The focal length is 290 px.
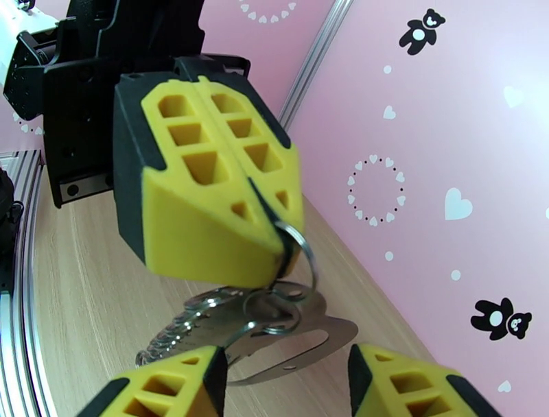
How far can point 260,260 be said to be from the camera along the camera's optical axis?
0.229 feet

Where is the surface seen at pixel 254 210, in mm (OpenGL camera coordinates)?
(-7, 1, -69)

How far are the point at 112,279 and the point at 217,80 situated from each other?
418 millimetres

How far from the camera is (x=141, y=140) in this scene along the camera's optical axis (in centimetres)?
6.3

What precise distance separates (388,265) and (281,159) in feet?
2.078

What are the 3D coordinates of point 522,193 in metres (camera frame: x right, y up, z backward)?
(0.454, 0.043, -0.398)

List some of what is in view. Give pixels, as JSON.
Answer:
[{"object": "beaded chain", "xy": [162, 339]}]

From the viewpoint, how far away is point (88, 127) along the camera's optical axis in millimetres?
84

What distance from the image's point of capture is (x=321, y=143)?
801 mm

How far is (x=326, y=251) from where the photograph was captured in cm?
67.9

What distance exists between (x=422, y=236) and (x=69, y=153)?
2.081ft

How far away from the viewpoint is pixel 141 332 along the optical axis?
0.350 metres

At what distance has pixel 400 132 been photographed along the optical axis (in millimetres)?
607

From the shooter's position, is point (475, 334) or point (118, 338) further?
point (475, 334)

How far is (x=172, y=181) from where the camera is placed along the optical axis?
0.061m

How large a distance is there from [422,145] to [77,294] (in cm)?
71.5

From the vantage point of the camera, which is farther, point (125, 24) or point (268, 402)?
point (268, 402)

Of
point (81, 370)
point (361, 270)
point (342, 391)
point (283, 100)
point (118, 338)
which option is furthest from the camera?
point (283, 100)
